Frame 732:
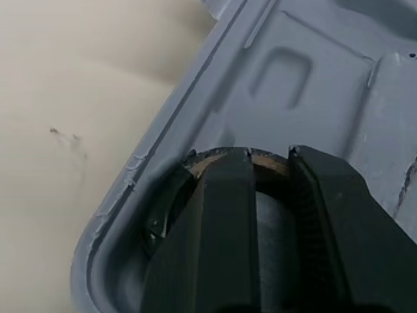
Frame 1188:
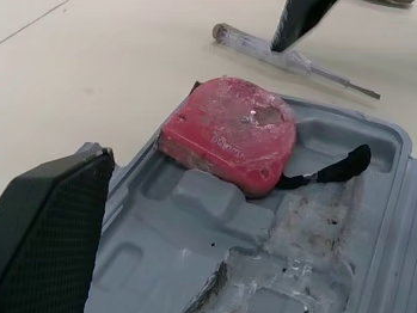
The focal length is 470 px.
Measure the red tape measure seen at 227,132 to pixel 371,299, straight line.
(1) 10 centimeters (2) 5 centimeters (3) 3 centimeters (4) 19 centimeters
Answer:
1
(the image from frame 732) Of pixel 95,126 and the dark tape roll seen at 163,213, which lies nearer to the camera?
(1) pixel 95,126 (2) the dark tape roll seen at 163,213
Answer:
2
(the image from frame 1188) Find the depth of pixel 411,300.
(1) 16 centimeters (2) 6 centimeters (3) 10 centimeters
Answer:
1
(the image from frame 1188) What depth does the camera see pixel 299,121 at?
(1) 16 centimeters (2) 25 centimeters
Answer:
2
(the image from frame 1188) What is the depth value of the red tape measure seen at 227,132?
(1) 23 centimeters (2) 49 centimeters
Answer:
1
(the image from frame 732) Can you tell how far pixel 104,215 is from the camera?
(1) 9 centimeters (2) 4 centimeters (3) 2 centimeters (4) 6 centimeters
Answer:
1
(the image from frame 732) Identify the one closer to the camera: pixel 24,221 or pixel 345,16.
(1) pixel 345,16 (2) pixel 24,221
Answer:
2
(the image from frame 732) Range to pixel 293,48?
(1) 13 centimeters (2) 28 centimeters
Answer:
1
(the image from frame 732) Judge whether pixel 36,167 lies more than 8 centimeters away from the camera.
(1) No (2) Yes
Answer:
2
